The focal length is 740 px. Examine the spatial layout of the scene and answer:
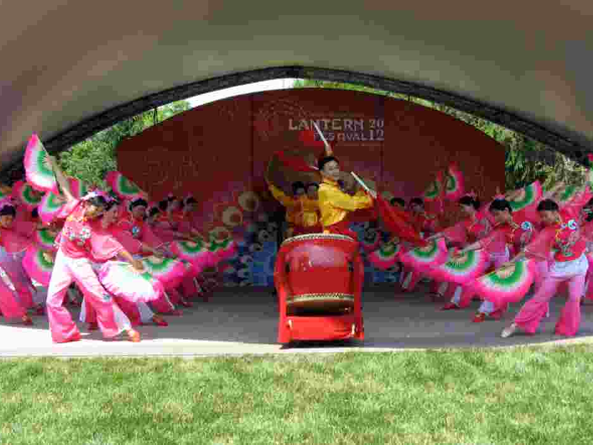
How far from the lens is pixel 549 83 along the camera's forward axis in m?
9.35

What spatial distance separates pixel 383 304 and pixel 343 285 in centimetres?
332

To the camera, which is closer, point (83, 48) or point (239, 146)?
point (83, 48)

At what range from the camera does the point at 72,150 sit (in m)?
26.6

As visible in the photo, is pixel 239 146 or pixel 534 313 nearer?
pixel 534 313

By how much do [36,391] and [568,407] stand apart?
318cm

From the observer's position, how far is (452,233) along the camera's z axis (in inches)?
345

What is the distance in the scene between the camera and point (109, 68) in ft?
31.8

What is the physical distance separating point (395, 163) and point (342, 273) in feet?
20.5

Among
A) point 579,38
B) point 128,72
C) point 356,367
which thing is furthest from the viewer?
point 128,72

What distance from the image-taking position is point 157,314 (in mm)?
8219

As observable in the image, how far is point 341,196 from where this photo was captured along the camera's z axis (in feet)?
20.2

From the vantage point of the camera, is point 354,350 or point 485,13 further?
point 485,13

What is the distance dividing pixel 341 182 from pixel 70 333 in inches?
110

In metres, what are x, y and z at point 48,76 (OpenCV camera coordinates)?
(-2.98, -1.76, 8.90)

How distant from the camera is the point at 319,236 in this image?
5.89 meters

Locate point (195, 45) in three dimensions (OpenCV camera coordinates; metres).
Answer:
(-1.33, -2.35, 9.77)

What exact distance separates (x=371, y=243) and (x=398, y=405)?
25.3 feet

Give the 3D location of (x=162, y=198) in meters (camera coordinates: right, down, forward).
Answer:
(-2.12, -0.38, 11.68)

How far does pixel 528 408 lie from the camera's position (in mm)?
4163

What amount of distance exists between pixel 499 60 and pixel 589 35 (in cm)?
188

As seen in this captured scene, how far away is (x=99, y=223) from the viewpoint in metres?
6.53

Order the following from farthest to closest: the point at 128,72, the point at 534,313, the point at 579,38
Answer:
the point at 128,72
the point at 579,38
the point at 534,313
